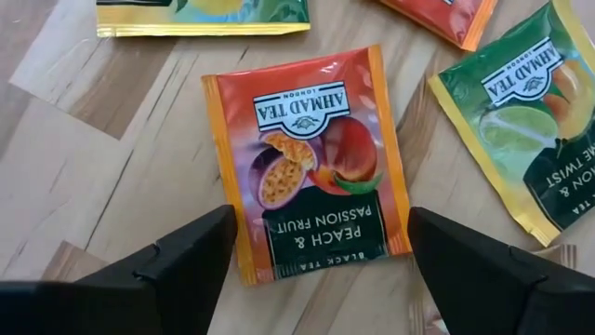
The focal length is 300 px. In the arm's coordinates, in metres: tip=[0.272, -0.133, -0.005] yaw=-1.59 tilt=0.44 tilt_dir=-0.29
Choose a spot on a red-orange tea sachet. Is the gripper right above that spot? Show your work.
Red-orange tea sachet: at (311, 163)
Where the gripper would land: (327, 222)
Error right in the image ~ -0.005 m
Error up in the image ~ 0.022 m
Image right, in the arm's axes = (cos(yaw), sin(yaw)) = (cos(-1.59), sin(-1.59)) = (-0.019, -1.000)
Image up, in the arm's axes = (-sin(yaw), cos(yaw)) = (1.000, -0.019)
Move = error right * image right + error up * image up = -0.005 * (-0.019, -1.000) + 0.022 * (1.000, -0.019) = (0.022, 0.005) m
Goal = tip + move = (0.272, -0.133) + (0.022, 0.005) = (0.294, -0.128) m
Length of the move = sqrt(0.022**2 + 0.005**2) = 0.023 m
Lined up (within 0.02 m)? 0.023 >= 0.02, so no
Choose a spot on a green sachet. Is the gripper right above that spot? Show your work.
Green sachet: at (530, 121)
Where the gripper would land: (327, 222)
Error right in the image ~ 0.076 m
Error up in the image ~ 0.037 m
Image right, in the arm's axes = (cos(yaw), sin(yaw)) = (cos(-1.59), sin(-1.59)) = (-0.019, -1.000)
Image up, in the arm's axes = (-sin(yaw), cos(yaw)) = (1.000, -0.019)
Move = error right * image right + error up * image up = 0.076 * (-0.019, -1.000) + 0.037 * (1.000, -0.019) = (0.036, -0.077) m
Goal = tip + move = (0.272, -0.133) + (0.036, -0.077) = (0.308, -0.210) m
Length of the move = sqrt(0.036**2 + (-0.077)**2) = 0.085 m
Lined up (within 0.02 m)? 0.085 >= 0.02, so no
